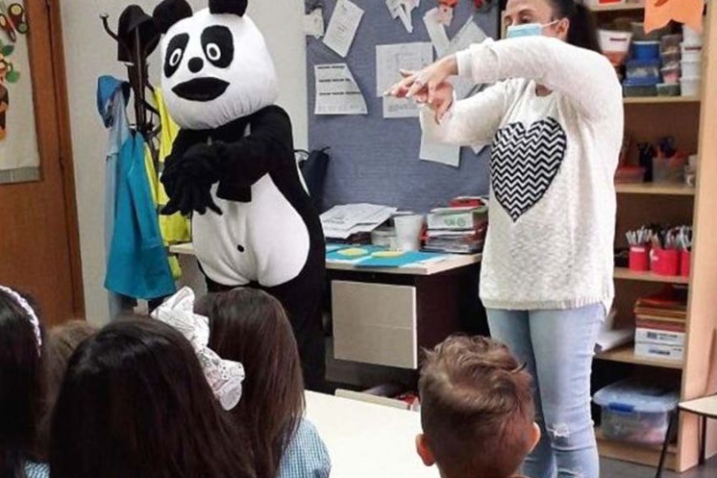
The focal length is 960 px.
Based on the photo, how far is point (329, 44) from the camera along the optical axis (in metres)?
3.94

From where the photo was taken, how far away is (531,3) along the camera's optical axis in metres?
2.18

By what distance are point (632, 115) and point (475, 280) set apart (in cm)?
81

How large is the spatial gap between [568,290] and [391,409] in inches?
17.7

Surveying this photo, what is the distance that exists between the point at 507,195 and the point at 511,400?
2.58 feet

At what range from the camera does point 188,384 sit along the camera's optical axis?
1.23 m

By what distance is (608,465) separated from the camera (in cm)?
324

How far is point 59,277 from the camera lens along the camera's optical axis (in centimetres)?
484

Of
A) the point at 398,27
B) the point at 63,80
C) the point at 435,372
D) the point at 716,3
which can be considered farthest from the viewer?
the point at 63,80

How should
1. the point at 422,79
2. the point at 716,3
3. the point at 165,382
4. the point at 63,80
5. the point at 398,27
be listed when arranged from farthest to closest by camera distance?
the point at 63,80
the point at 398,27
the point at 716,3
the point at 422,79
the point at 165,382

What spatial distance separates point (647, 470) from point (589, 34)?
5.33 feet

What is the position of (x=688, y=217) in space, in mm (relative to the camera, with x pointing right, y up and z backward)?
(1144, 73, -3331)

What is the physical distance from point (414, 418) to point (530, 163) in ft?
1.94

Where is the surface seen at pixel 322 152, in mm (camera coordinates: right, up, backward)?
(-148, 356, -3966)

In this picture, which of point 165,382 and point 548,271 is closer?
point 165,382

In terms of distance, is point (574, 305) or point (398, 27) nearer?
point (574, 305)

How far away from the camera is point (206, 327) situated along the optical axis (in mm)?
1423

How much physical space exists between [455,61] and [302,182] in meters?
1.18

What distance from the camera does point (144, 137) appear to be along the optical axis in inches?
153

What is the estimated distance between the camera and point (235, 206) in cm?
293

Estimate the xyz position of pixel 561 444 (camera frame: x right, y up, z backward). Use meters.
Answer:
(0.44, -0.45, -2.10)

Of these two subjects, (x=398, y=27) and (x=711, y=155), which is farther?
(x=398, y=27)

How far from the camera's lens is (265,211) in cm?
293
